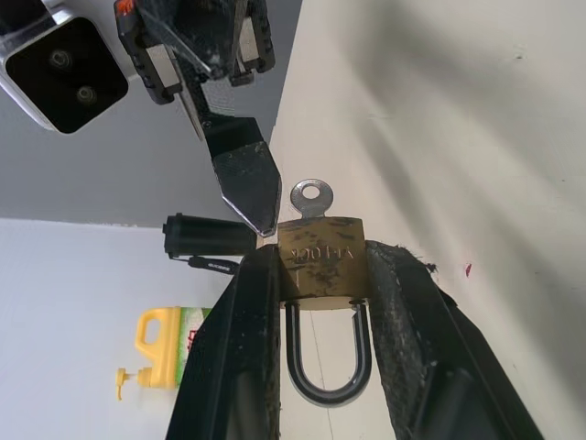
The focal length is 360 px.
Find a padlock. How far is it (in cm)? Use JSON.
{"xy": [322, 249], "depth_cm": 9.3}
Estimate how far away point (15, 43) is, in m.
0.136
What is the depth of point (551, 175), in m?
0.121
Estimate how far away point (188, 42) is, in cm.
8.6
